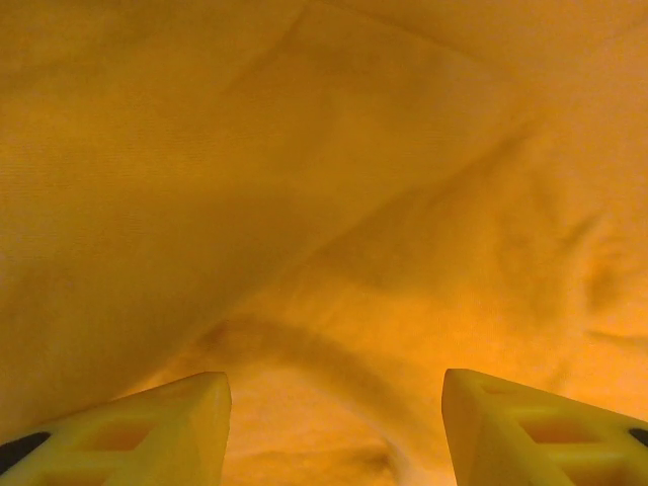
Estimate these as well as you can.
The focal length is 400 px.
* **the surface at <354, 226> camera range:** 109mm
* **the surface at <190, 422> observed depth:** 70mm
* **viewer distance to the surface at <581, 116>:** 110mm
* **the surface at <528, 402> to the surface at <581, 116> straight line:** 83mm
* **the surface at <528, 402> or the surface at <598, 264> nearer camera:** the surface at <528, 402>
* **depth reading for the surface at <600, 18>:** 97mm
* **camera-to-surface at <439, 107> distance:** 103mm
